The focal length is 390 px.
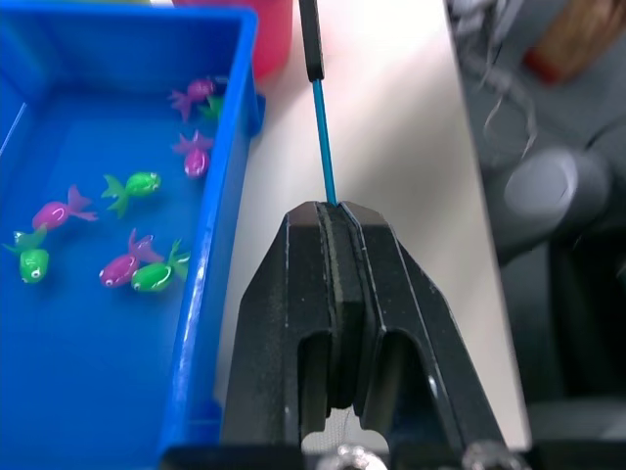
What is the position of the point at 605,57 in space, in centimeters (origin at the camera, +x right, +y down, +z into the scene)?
(87.8, -53.2, 113.0)

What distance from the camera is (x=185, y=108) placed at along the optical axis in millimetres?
244

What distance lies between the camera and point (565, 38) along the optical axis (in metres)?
0.96

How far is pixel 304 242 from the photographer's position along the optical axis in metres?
0.07

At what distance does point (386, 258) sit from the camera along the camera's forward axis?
6.7 cm

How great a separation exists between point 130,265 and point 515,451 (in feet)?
0.59

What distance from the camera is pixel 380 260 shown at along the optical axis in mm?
66

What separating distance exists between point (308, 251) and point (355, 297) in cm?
1.1

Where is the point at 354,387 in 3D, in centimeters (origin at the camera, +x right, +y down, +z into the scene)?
(0.7, 2.5, 6.4)

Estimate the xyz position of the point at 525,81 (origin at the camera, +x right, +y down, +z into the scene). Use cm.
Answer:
(60.9, -43.8, 107.9)

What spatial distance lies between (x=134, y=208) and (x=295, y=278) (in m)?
0.18

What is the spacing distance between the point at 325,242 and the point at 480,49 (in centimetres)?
132.6

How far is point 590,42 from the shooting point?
933mm

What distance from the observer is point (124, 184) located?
0.22m

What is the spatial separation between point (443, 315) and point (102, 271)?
0.586ft

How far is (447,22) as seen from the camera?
1.029 feet

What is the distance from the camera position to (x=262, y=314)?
5.8cm
